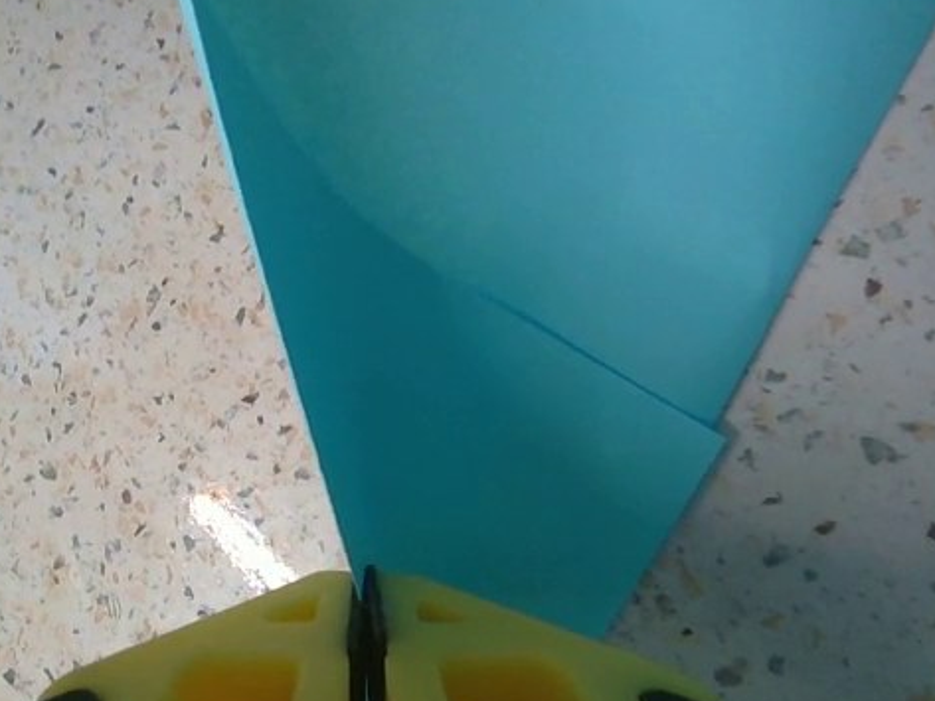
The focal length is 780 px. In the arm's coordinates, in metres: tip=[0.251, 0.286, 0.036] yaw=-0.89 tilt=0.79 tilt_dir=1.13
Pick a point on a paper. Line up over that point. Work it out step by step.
Paper: pixel (552, 196)
Spot straight below the gripper: (440, 587)
Error right in the picture ≈ 0.021 m
Error up in the picture ≈ 0.060 m
Picture right, in the arm's axes = (cos(yaw), sin(yaw)) = (cos(-0.89), sin(-0.89)) = (0.629, -0.777)
Picture up, in the arm's axes = (-sin(yaw), cos(yaw)) = (0.777, 0.629)
Move = error right · picture right + error up · picture up = 0.021 · (0.629, -0.777) + 0.060 · (0.777, 0.629) = (0.060, 0.021) m
Target = tip + move = (0.251, 0.286) + (0.060, 0.021) = (0.311, 0.307) m
Distance to move = √(0.060² + 0.021²) = 0.064 m
Lined up to begin with (within 0.02 m)? 0.064 ≥ 0.02, so no
